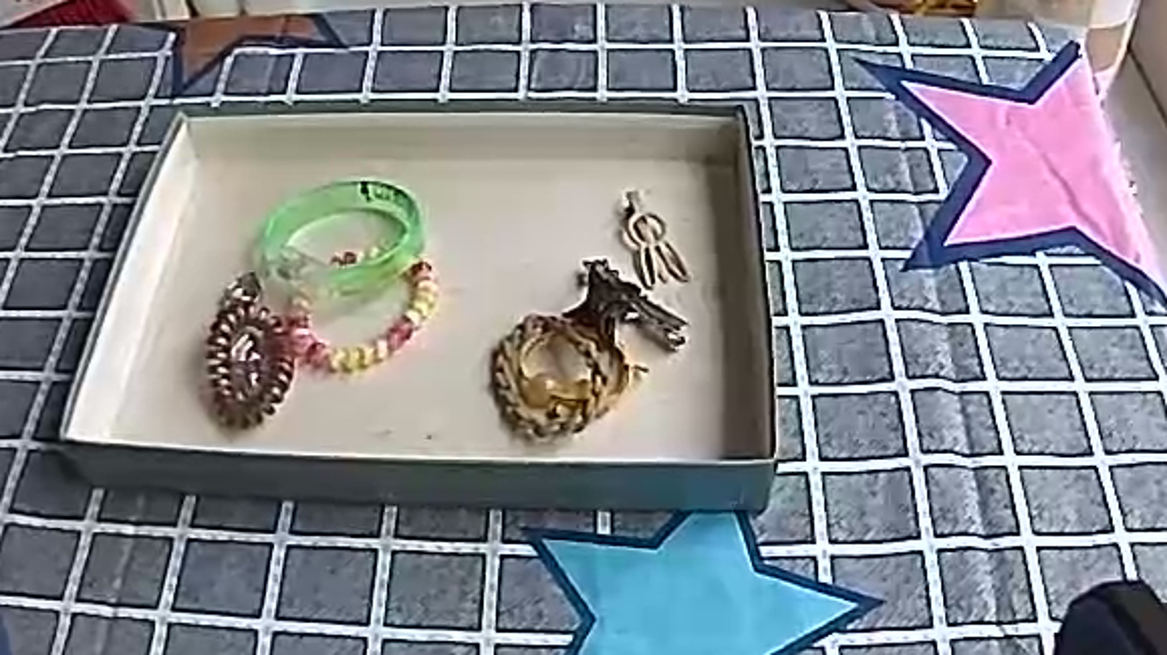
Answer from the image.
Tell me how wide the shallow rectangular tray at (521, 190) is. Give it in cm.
Looks like 30.1 centimeters.
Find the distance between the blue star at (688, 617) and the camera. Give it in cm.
Looks like 44.8 centimeters.
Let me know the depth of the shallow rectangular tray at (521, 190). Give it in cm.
It's 60.6 centimeters away.
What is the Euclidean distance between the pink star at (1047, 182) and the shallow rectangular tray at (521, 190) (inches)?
It's about 10.6 inches.
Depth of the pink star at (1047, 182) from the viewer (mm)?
That's 596 millimeters.
